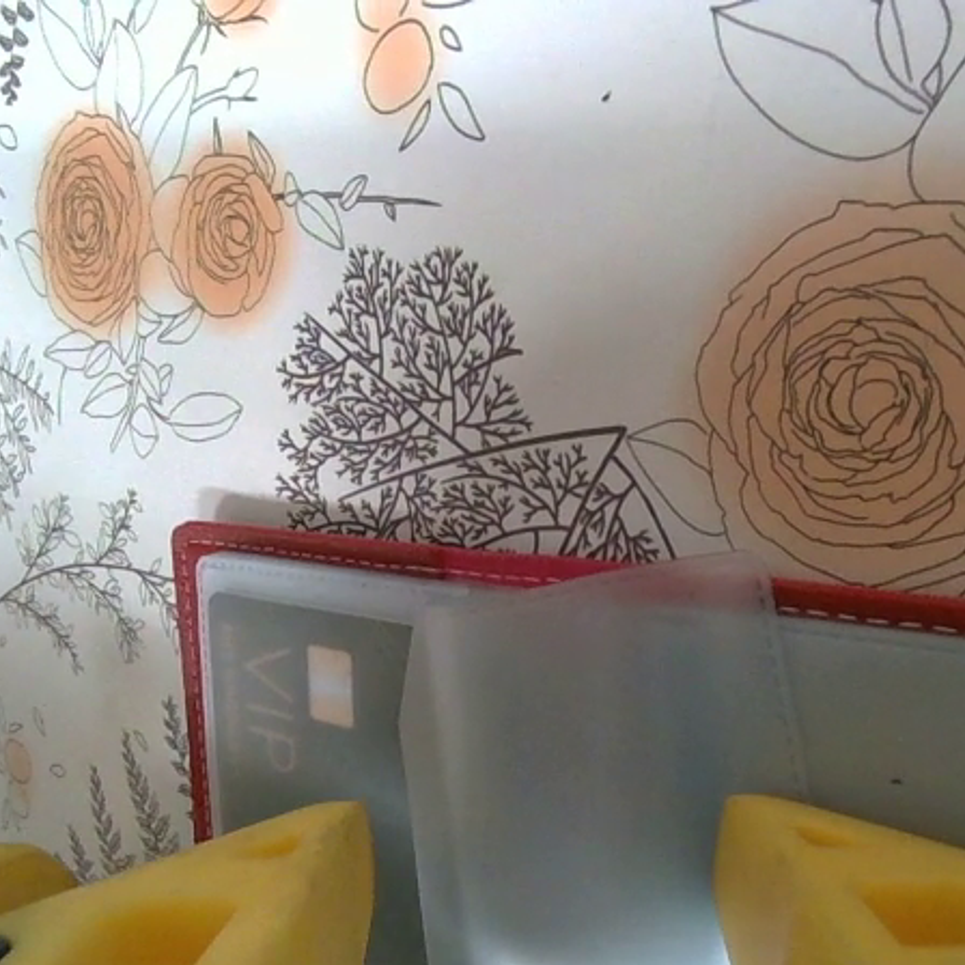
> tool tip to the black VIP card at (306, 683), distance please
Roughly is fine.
5 cm
